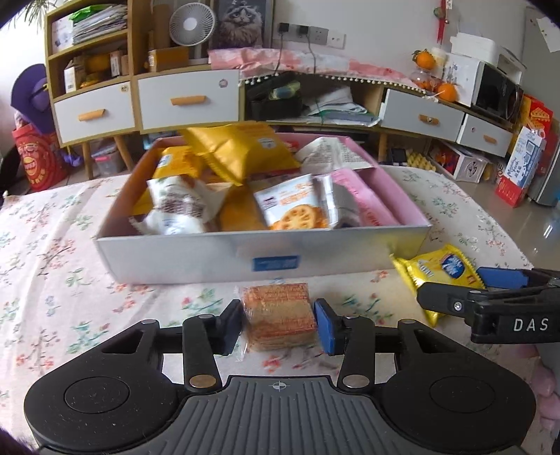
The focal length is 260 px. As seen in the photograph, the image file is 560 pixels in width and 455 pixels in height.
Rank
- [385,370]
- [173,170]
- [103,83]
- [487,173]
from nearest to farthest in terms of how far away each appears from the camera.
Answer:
[385,370], [173,170], [103,83], [487,173]

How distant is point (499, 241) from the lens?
0.257 metres

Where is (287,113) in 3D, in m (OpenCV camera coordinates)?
(0.026, -0.470, 0.872)

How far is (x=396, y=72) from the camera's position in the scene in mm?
856

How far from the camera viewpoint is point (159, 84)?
0.707m

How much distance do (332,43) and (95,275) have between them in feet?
4.140

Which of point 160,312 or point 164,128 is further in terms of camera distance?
point 164,128

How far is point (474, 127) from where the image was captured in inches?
37.03

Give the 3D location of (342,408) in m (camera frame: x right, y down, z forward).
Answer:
(0.014, 0.038, 0.050)

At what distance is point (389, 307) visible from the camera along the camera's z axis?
179mm

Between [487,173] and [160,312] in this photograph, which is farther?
[487,173]

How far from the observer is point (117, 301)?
0.167 meters

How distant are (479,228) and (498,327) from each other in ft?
0.817

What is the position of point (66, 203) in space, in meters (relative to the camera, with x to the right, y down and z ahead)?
(-0.278, -0.050, 0.252)

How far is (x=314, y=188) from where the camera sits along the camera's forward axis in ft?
0.680

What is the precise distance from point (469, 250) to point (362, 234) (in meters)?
0.167

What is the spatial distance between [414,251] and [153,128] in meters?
0.949

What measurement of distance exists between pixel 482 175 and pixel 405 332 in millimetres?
1647

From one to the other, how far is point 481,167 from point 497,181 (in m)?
0.272

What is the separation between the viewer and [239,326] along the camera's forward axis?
124 millimetres

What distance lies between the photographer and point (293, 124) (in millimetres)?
897

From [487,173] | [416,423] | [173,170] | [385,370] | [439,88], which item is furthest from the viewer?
[487,173]
